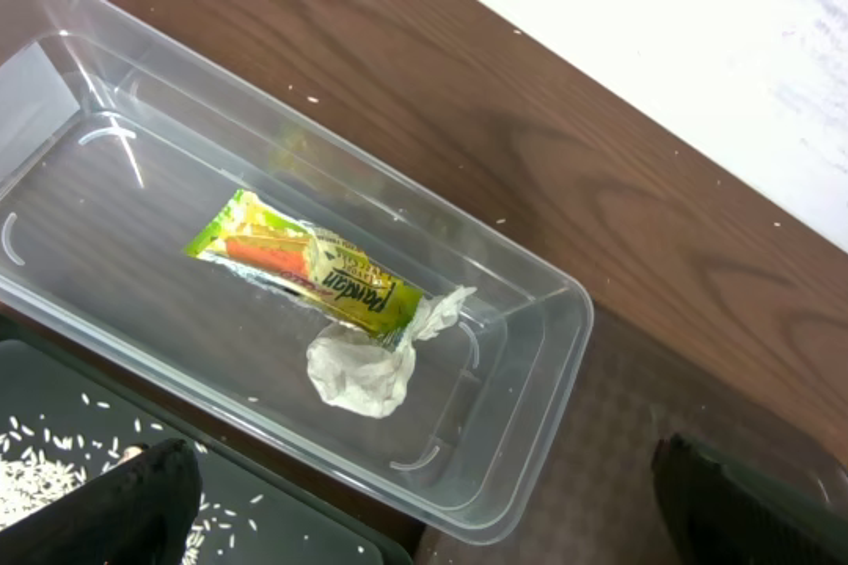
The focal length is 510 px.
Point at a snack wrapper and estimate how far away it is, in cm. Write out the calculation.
Position in the image: (274, 248)
Opposite edges: (214, 220), (413, 313)
Span in the image = sqrt((413 - 214)^2 + (313 - 220)^2) = 220 px
True span ≈ 13.3 cm
Depth = focal length * true span / span in the image = 510 * 13.3 / 220 = 30.8 cm
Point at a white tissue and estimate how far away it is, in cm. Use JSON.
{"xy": [358, 371], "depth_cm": 28.4}
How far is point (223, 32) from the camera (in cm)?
36.2
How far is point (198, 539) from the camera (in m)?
0.269
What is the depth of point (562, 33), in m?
0.420
